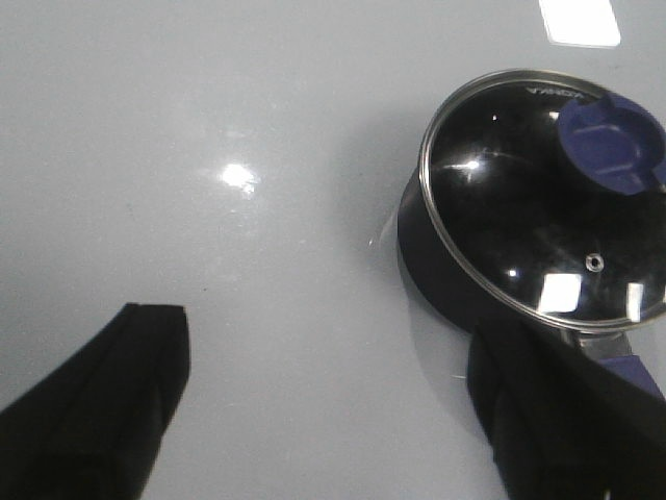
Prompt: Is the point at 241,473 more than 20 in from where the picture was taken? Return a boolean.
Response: false

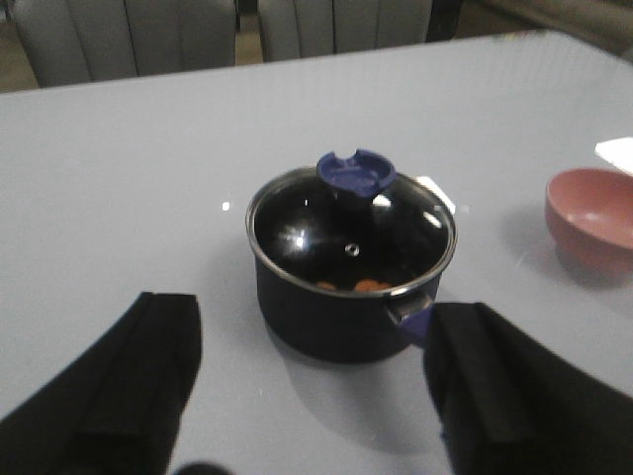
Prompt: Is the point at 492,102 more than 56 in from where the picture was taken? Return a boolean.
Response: false

